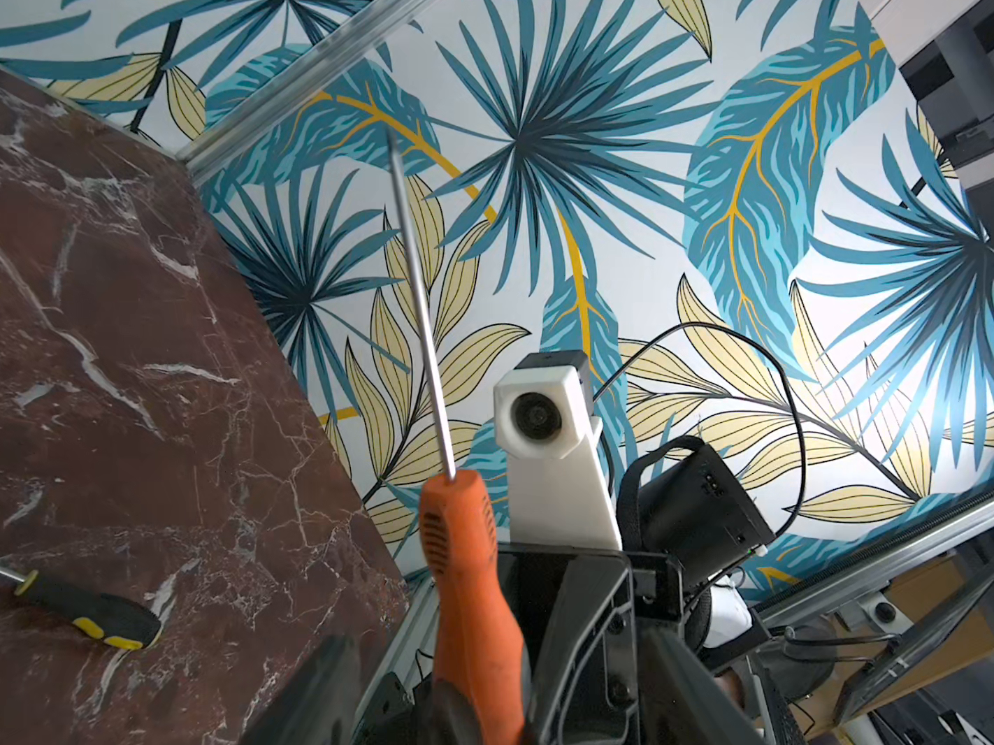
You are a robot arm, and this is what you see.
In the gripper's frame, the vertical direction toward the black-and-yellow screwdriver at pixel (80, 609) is down.
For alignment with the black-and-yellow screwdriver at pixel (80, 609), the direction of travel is left.
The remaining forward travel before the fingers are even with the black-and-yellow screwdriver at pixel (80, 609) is 140 mm.
